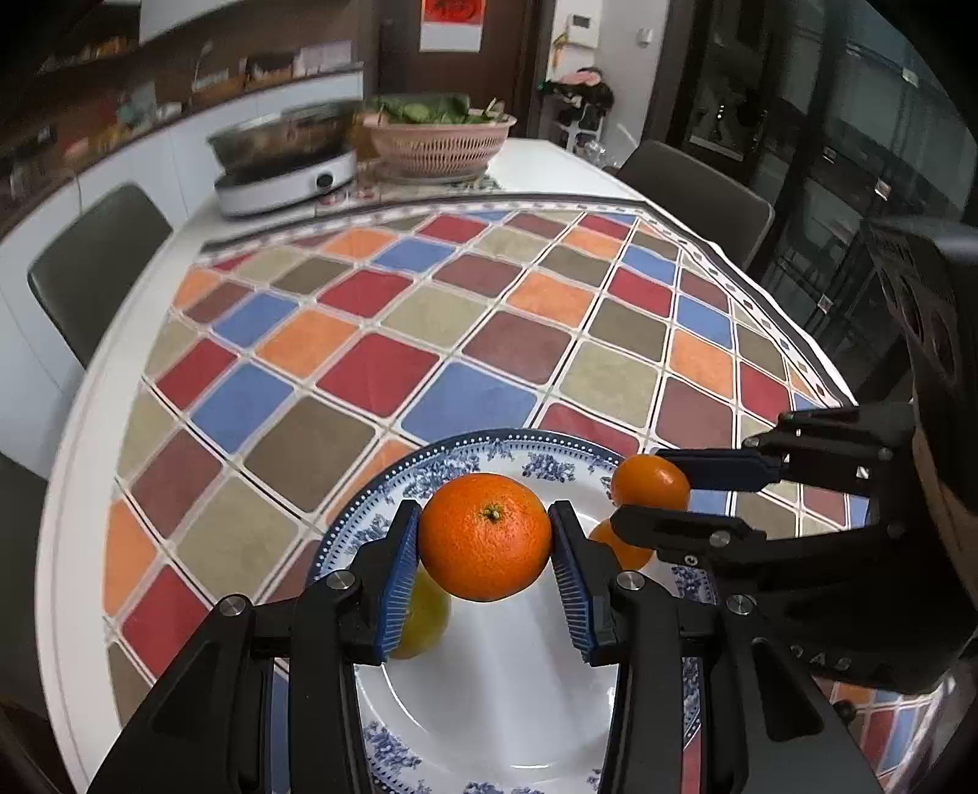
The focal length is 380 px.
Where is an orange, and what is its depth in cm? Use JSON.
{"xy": [483, 530], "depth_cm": 9.3}
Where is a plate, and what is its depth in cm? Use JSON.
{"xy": [504, 710], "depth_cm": 13.4}
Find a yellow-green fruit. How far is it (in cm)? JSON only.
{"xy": [429, 608], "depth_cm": 13.4}
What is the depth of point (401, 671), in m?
0.141
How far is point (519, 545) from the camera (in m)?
0.094
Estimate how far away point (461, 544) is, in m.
0.091
